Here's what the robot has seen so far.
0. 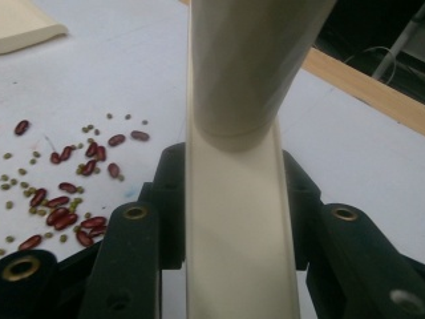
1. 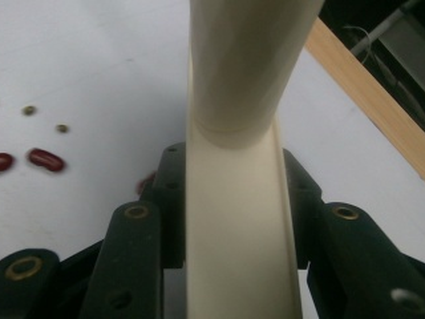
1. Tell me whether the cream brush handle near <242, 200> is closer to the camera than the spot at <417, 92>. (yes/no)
Yes.
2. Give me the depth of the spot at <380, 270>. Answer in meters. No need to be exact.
0.06
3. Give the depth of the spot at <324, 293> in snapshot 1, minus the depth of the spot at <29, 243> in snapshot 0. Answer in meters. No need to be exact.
-0.12
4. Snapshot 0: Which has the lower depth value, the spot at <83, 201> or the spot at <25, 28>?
spot at <83, 201>
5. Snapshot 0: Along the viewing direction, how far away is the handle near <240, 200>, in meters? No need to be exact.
0.08
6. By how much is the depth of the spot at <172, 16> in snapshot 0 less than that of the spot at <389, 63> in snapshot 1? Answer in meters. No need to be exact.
0.97
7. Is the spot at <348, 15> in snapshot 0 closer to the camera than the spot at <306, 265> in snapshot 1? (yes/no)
No.
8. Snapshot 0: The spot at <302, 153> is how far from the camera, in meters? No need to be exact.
0.28
